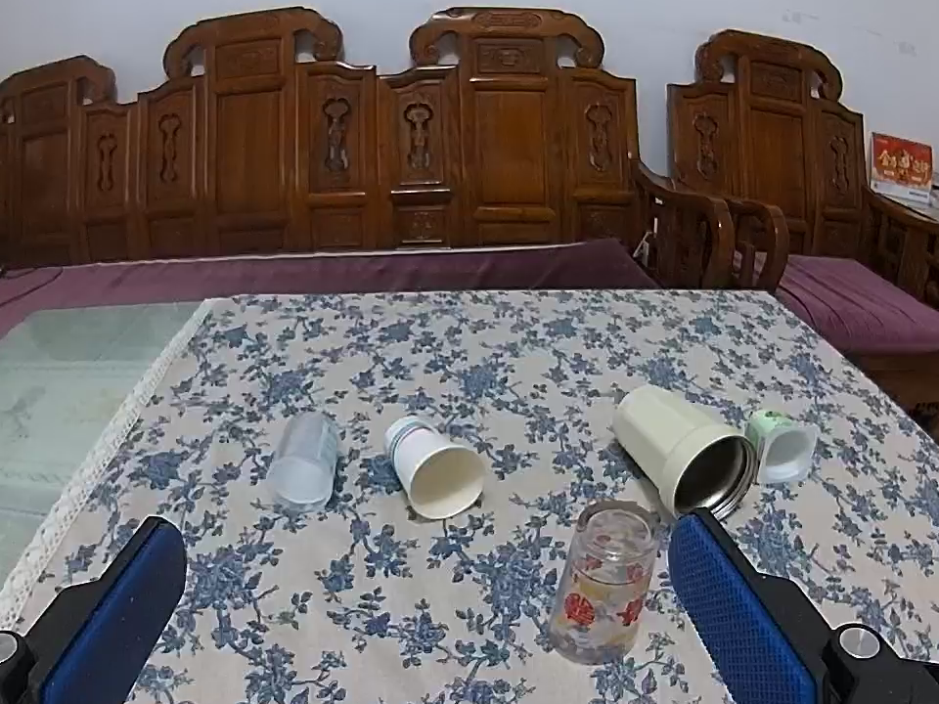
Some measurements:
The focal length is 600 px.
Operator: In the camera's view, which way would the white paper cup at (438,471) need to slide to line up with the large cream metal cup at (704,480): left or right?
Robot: right
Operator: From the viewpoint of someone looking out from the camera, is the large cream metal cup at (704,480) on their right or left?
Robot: right
